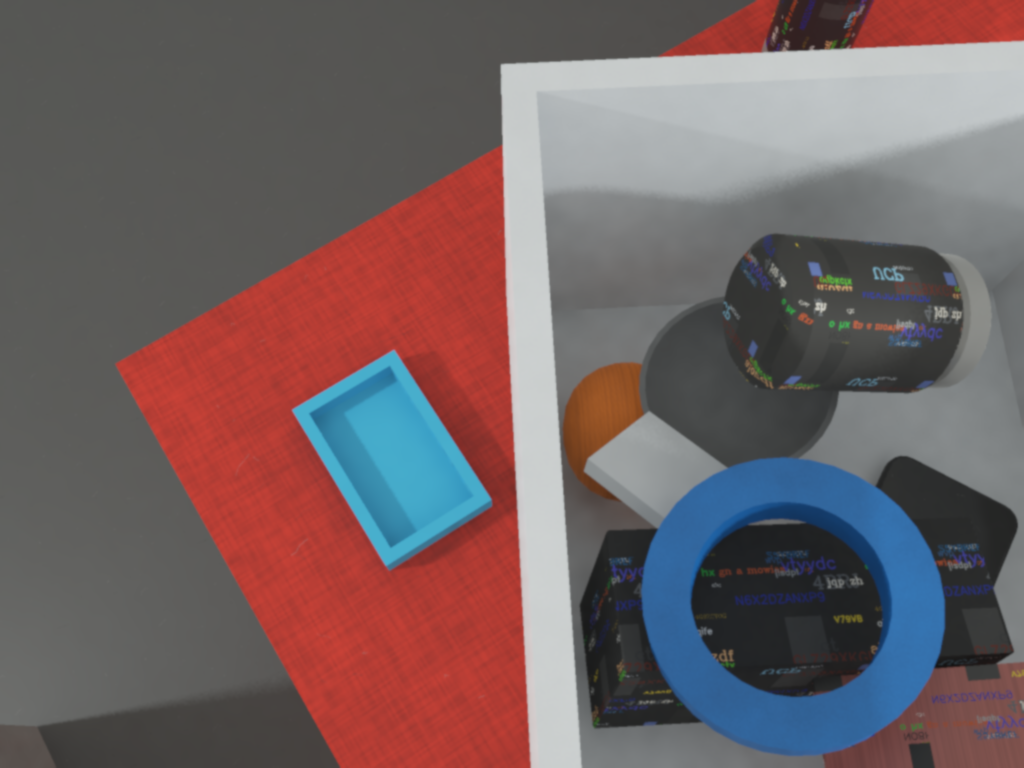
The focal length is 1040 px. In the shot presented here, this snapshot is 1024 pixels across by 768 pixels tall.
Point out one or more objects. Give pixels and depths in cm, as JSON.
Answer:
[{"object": "jar", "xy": [854, 316], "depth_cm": 42.4}, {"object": "tile", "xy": [651, 467], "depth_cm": 47.0}]

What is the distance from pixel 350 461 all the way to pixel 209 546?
28.50 inches

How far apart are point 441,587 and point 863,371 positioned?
25.1cm

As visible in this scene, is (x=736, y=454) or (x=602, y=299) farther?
(x=602, y=299)

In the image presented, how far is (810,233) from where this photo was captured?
0.53 meters

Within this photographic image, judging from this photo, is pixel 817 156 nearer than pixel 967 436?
Yes

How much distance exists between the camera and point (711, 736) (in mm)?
532

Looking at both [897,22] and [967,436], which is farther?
[897,22]

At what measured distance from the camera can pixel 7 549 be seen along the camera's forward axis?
1237 millimetres

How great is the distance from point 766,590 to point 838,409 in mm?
181

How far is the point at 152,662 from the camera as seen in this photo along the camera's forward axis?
119.3 centimetres

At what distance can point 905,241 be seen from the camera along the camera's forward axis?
0.55 meters

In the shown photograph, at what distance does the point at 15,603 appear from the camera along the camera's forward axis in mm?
1216

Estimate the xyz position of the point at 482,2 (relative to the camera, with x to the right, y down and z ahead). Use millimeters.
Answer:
(-42, -549, 1497)

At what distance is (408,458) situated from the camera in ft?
1.91

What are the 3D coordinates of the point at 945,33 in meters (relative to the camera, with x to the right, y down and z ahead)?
(0.283, -0.229, 0.679)

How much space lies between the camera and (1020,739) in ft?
1.36

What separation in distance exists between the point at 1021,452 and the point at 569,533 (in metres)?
0.26
